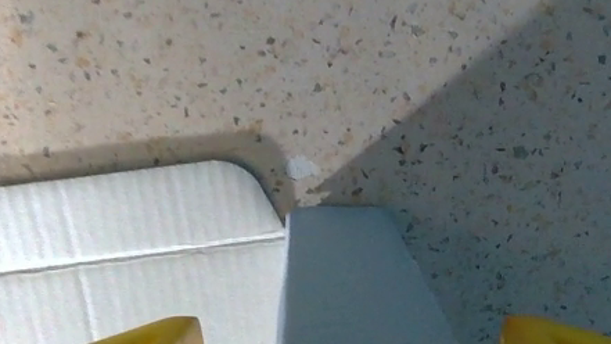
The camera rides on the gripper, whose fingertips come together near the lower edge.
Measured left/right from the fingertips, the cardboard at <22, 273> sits 10.2 centimeters left.
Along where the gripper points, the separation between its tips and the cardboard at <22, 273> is 6.4 centimeters.
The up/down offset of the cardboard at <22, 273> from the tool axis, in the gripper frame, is 4.0 centimeters down.
